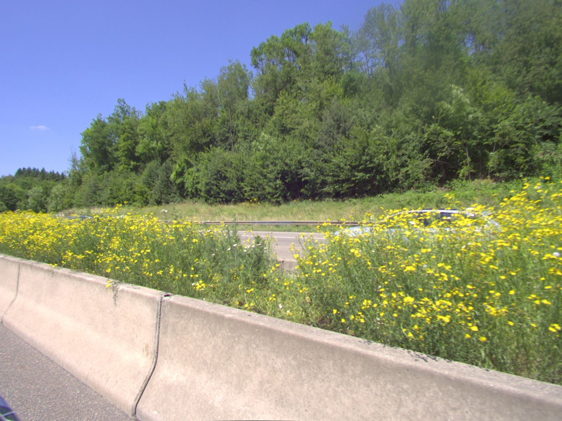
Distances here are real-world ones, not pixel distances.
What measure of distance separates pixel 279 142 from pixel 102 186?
40111 mm

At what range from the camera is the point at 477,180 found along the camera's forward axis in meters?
25.1

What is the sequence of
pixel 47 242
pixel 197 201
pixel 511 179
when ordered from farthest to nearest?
pixel 197 201 > pixel 511 179 > pixel 47 242

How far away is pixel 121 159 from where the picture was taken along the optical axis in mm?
58372

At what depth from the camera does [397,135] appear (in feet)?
99.5

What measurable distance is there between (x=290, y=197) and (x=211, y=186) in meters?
11.0

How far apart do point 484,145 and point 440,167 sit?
3.52 metres

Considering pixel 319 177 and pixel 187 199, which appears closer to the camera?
pixel 319 177

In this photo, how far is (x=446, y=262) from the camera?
336 inches

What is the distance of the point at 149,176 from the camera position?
51.4m

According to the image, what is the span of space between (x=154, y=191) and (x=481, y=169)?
40.0 m

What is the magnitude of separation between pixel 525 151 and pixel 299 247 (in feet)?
72.0

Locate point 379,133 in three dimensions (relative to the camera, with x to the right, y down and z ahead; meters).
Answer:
(8.20, -6.22, 29.86)

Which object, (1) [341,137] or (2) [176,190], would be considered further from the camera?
(2) [176,190]

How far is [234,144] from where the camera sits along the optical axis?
5072 centimetres

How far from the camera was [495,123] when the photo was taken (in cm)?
2802

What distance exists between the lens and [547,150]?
2354 centimetres

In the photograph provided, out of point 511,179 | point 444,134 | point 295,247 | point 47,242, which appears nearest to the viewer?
point 47,242

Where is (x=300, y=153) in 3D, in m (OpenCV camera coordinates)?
(1.90, -5.43, 34.68)

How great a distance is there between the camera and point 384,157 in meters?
28.4

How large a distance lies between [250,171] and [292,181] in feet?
15.6

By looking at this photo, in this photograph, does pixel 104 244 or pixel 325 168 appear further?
pixel 325 168

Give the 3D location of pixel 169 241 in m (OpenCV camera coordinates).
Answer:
(-1.25, 0.34, 3.84)
